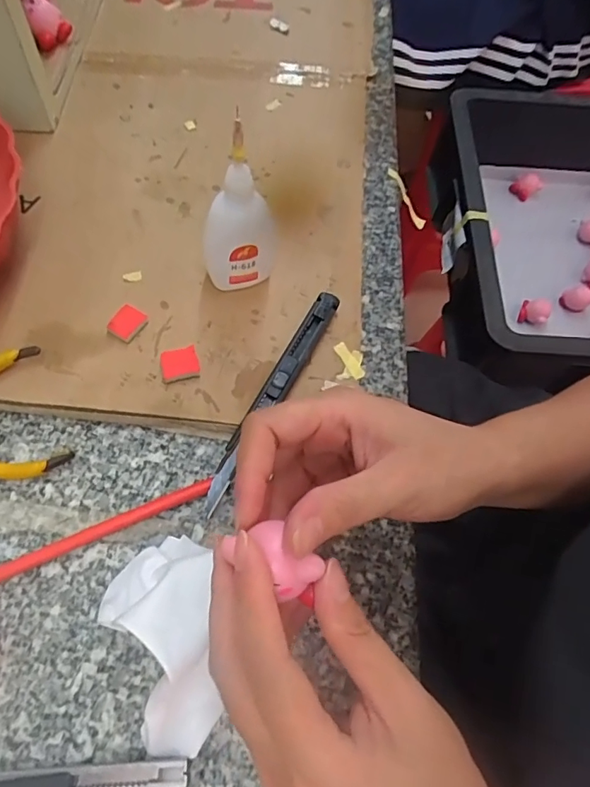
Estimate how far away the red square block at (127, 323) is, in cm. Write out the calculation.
Edges: (138, 309), (115, 337)
Actual span across the view ≈ 2.4 cm
Span in the image = √((138 − 115)² + (337 − 309)²) = 36 px
Focal length ≈ 480 px
Distance = focal length × actual span / span in the image = 480 × 2.4 / 36 = 32.0 cm
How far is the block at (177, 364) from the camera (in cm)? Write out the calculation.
Edges: (160, 368), (199, 359)
Actual span across the view ≈ 2.5 cm
Span in the image = √((199 − 160)² + (368 − 359)²) = 40 px
Distance = focal length × actual span / span in the image = 480 × 2.5 / 40 = 30.0 cm
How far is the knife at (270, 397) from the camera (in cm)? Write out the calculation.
Edges: (334, 295), (205, 505)
Actual span across the view ≈ 14.9 cm
Span in the image = √((334 − 205)² + (505 − 295)²) = 246 px
Distance = focal length × actual span / span in the image = 480 × 14.9 / 246 = 29.1 cm
